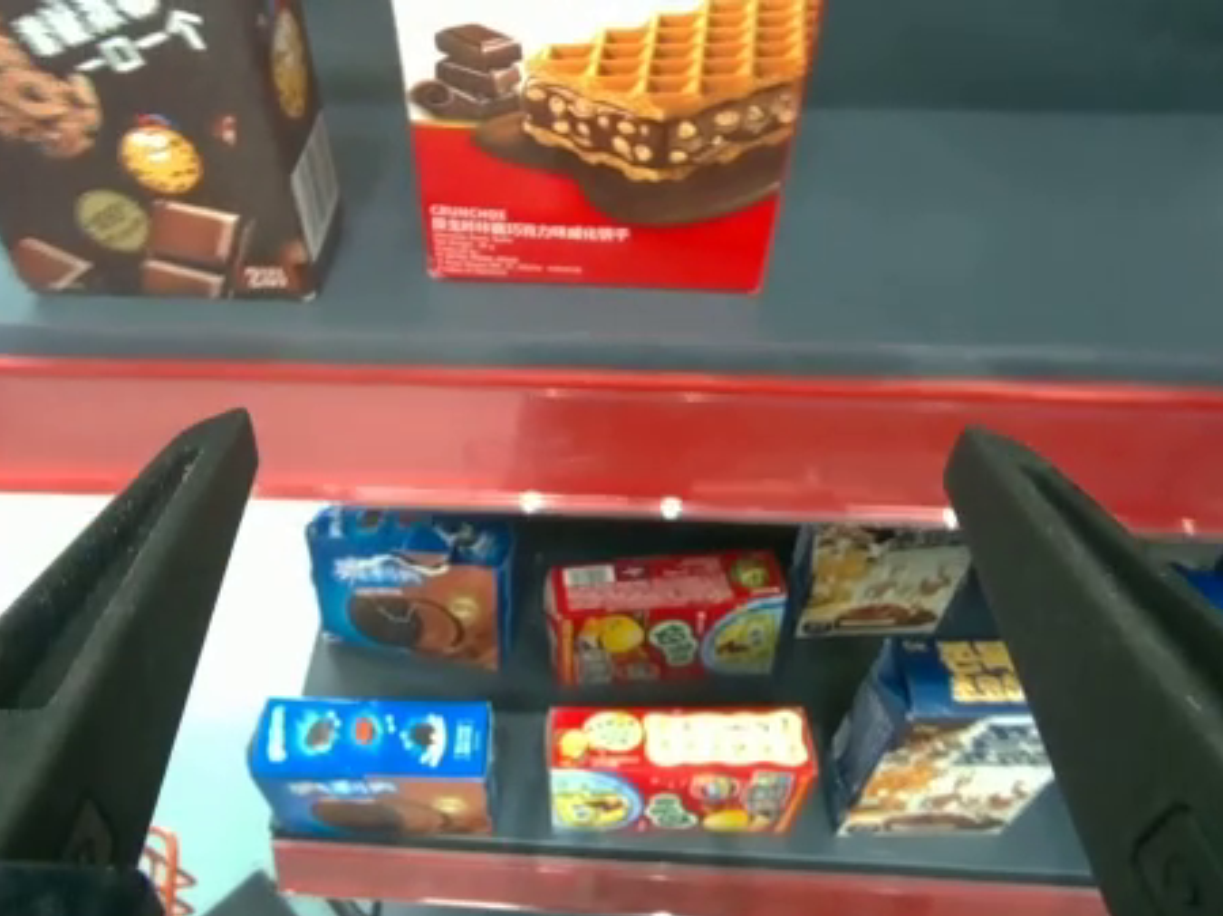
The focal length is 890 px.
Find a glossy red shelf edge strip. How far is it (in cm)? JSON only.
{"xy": [1216, 463], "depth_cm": 22.4}
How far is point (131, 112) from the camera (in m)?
0.205
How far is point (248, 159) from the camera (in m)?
0.214
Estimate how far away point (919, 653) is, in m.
0.430
